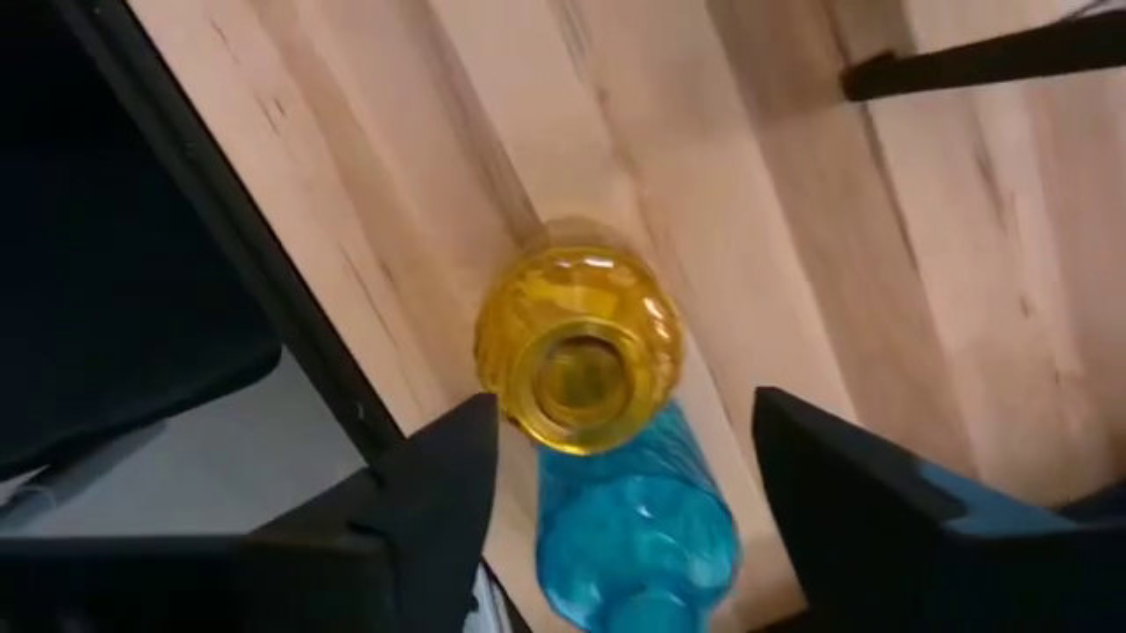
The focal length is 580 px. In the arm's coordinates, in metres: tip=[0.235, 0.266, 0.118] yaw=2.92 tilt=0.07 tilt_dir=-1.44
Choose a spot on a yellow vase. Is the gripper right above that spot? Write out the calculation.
Yellow vase: pixel (577, 359)
Where the gripper would land: (620, 355)
Error right in the image: about -0.010 m
Error up in the image: about 0.000 m
Image right, in the arm's axes = (cos(yaw), sin(yaw)) = (cos(2.92), sin(2.92)) = (-0.976, 0.220)
Image up, in the arm's axes = (-sin(yaw), cos(yaw)) = (-0.220, -0.976)
Move = error right * image right + error up * image up = -0.010 * (-0.976, 0.220) + 0.000 * (-0.220, -0.976) = (0.010, -0.002) m
Goal = tip + move = (0.235, 0.266) + (0.010, -0.002) = (0.245, 0.264) m
Distance to move = sqrt(0.010^2 + (-0.002)^2) = 0.010 m
Lined up (within 0.02 m)? 0.010 < 0.02, so yes
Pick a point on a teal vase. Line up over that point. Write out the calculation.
Teal vase: pixel (637, 517)
Where the gripper would land: (620, 355)
Error right in the image: about 0.006 m
Error up in the image: about -0.047 m
Image right, in the arm's axes = (cos(yaw), sin(yaw)) = (cos(2.92), sin(2.92)) = (-0.976, 0.220)
Image up, in the arm's axes = (-sin(yaw), cos(yaw)) = (-0.220, -0.976)
Move = error right * image right + error up * image up = 0.006 * (-0.976, 0.220) + (-0.047) * (-0.220, -0.976) = (0.004, 0.047) m
Goal = tip + move = (0.235, 0.266) + (0.004, 0.047) = (0.239, 0.313) m
Distance to move = sqrt(0.004^2 + 0.047^2) = 0.047 m
Lined up before the move (within 0.02 m)? 0.047 >= 0.02, so no
